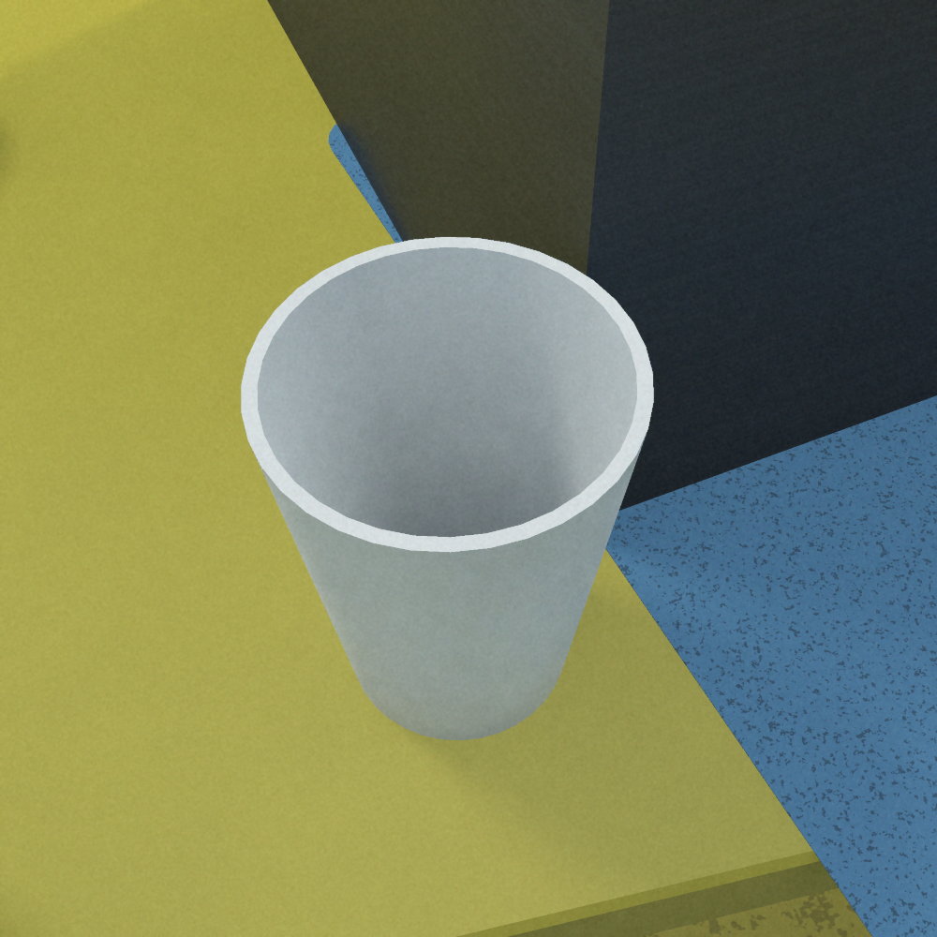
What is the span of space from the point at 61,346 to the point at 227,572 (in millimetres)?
99

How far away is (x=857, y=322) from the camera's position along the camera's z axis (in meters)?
0.31

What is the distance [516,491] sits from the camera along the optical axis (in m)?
0.30

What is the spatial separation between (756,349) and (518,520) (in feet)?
0.23

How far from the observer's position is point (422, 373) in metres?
0.28

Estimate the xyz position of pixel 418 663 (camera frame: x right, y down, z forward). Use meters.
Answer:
(-0.010, 0.040, 0.256)

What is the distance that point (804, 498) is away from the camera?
336 millimetres

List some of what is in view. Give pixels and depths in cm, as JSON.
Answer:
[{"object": "cup", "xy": [450, 446], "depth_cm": 29.5}]

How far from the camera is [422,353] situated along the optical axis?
0.897 ft

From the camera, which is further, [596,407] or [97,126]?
[97,126]

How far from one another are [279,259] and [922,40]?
0.21 metres

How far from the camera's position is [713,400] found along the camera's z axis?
312mm

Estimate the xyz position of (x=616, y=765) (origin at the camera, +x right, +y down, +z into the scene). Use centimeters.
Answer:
(3.4, 6.9, 29.2)

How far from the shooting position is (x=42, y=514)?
1.106 feet

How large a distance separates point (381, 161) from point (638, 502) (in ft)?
0.45

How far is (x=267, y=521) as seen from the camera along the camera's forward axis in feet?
1.10

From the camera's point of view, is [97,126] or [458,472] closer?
[458,472]

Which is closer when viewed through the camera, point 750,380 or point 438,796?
point 438,796
